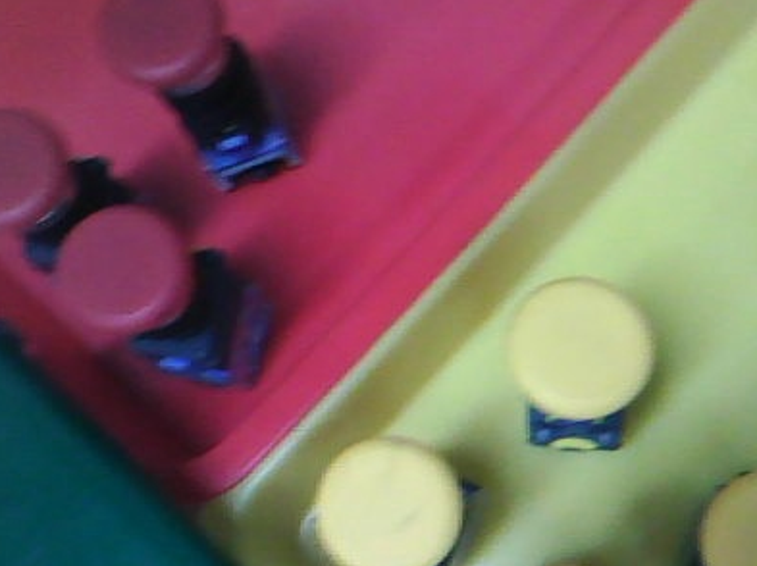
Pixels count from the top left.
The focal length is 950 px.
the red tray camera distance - 14 in
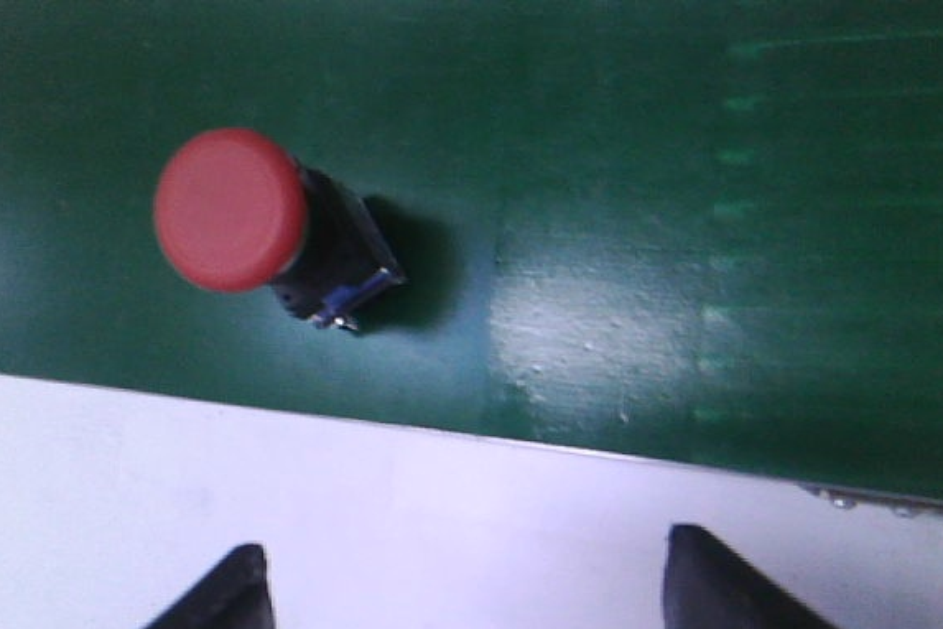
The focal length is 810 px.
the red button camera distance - 8 in
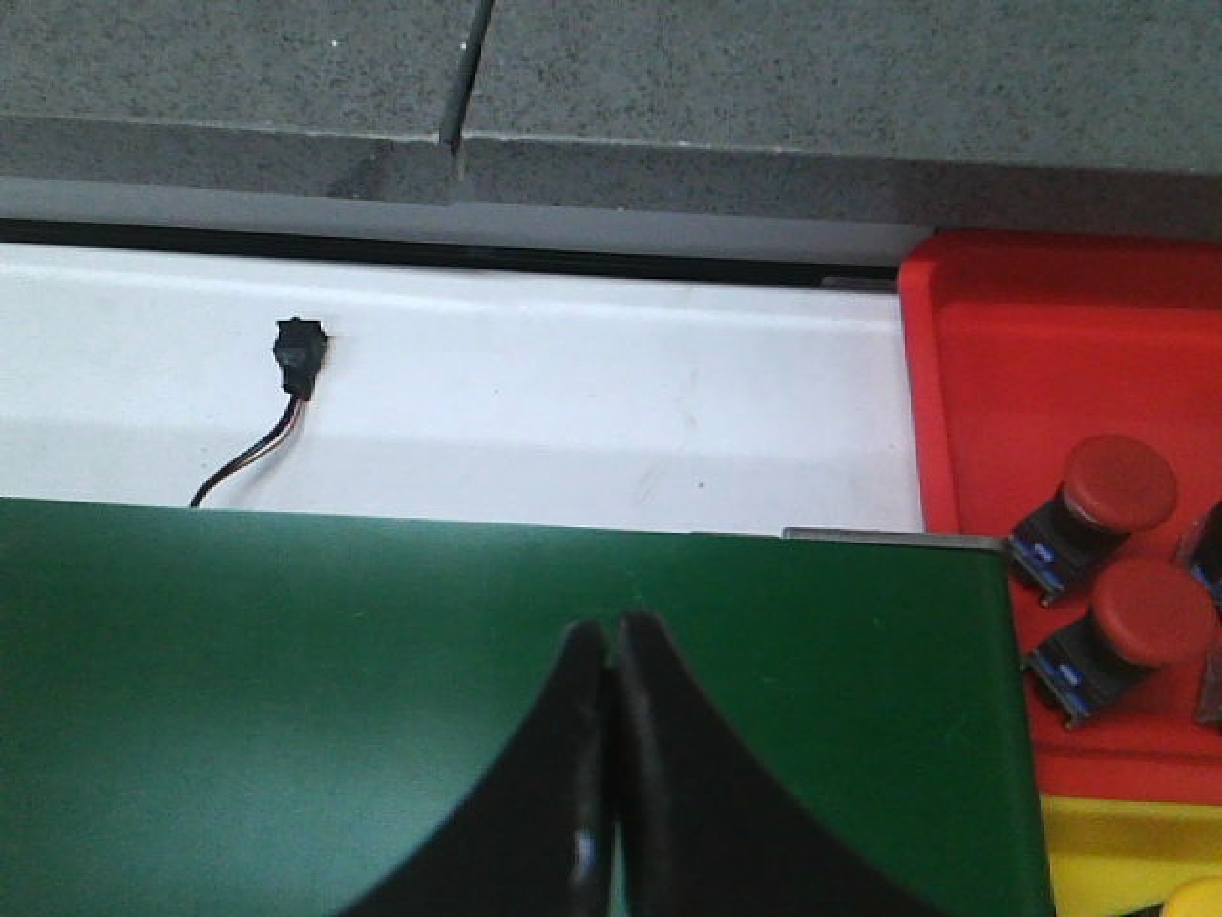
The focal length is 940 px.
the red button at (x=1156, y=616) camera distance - 12 in
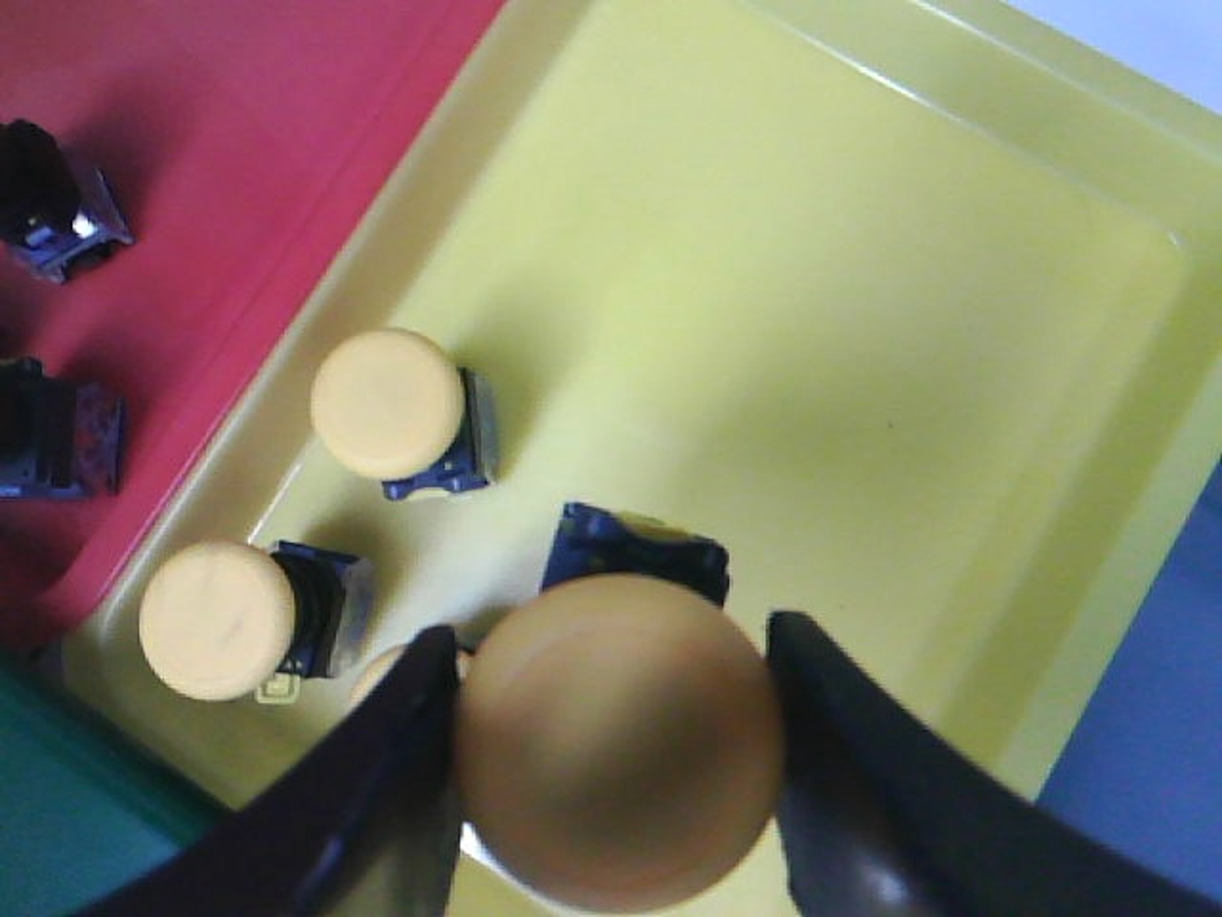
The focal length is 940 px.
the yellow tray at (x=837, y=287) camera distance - 12 in
